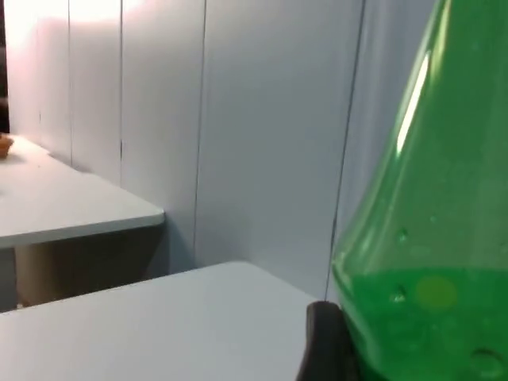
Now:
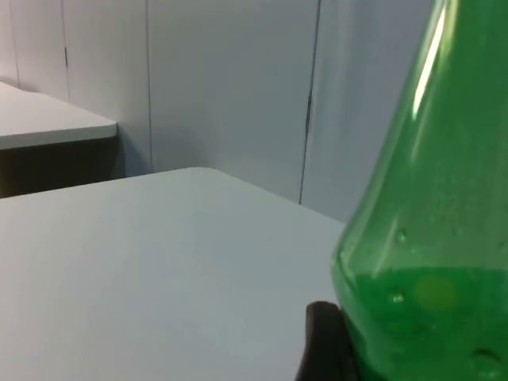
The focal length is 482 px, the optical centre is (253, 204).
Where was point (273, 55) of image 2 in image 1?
[304, 180]
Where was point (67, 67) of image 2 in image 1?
[121, 156]
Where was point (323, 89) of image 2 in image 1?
[344, 212]
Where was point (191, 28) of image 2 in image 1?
[236, 147]
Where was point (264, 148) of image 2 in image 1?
[295, 249]
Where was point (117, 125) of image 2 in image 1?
[165, 214]
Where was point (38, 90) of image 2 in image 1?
[91, 170]
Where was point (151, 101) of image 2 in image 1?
[197, 197]
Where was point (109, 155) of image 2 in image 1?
[155, 235]
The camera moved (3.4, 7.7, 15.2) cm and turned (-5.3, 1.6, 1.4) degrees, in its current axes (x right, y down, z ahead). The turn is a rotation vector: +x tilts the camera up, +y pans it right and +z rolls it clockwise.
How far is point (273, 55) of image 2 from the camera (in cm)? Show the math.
Same point in image 1: (304, 180)
Lens distortion: small
Corrected for the turn = (304, 180) rotated by (5.3, -1.6, -1.4) degrees = (290, 134)
Disparity in y = 134 - 55 = 79 px
Pixels from centre = 134 - 204 = -70 px
Depth = (focal length * move down - pixels from centre * move ahead) / disparity = (482 * 7.7 - (-70) * 15.2) / 79 = (3711.4 - (-1064)) / 79 = 4775.4 / 79 = 60.4 cm
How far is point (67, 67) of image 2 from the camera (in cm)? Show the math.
Same point in image 1: (121, 156)
Lens distortion: small
Corrected for the turn = (121, 156) rotated by (5.3, -1.6, -1.4) degrees = (103, 113)
Disparity in y = 113 - 67 = 46 px
Pixels from centre = 113 - 204 = -91 px
Depth = (focal length * move down - pixels from centre * move ahead) / disparity = (482 * 7.7 - (-91) * 15.2) / 46 = (3711.4 - (-1383.2)) / 46 = 5094.6 / 46 = 110.8 cm
